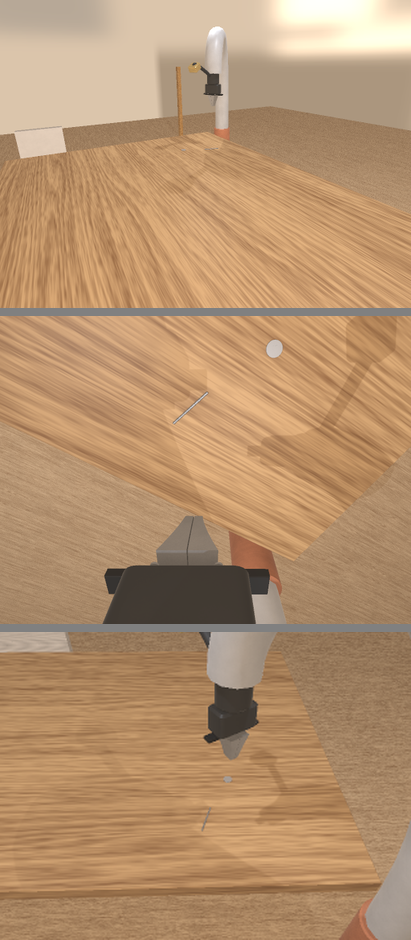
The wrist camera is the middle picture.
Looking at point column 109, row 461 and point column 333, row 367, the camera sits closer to point column 333, row 367.
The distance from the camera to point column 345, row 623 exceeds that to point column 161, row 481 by 128 centimetres.
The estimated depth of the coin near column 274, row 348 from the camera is 30 centimetres.
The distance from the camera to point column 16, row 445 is 113 centimetres.
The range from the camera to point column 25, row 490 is 124 centimetres.
